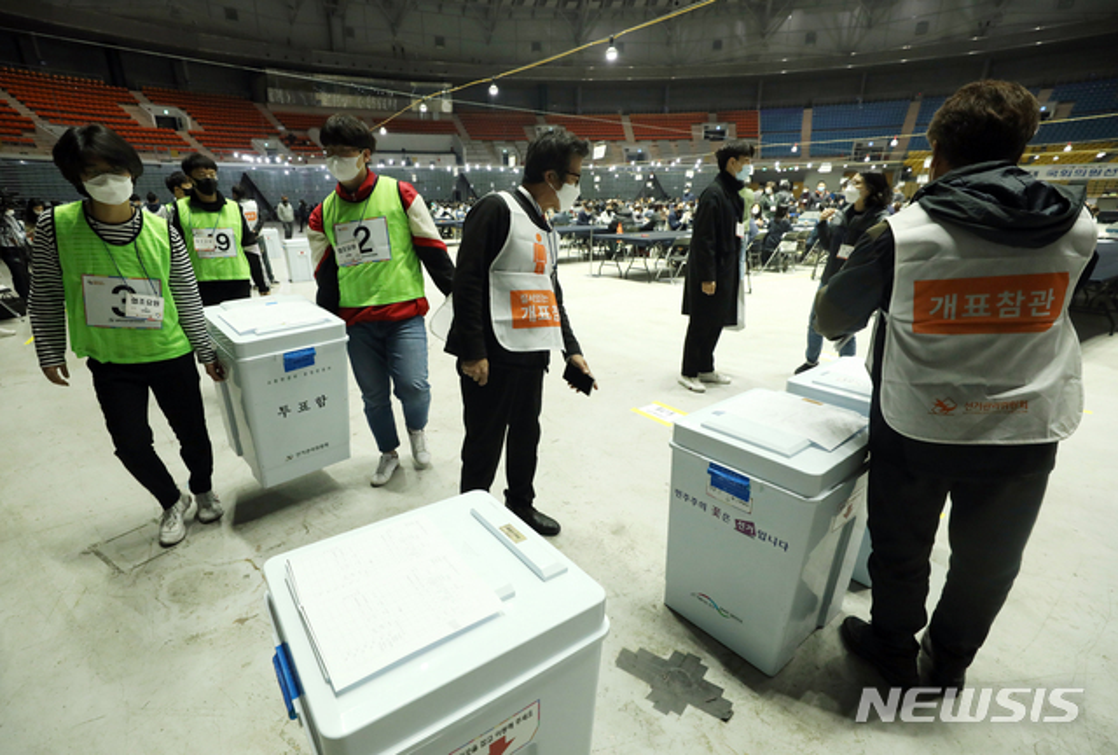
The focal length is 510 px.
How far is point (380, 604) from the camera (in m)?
0.73
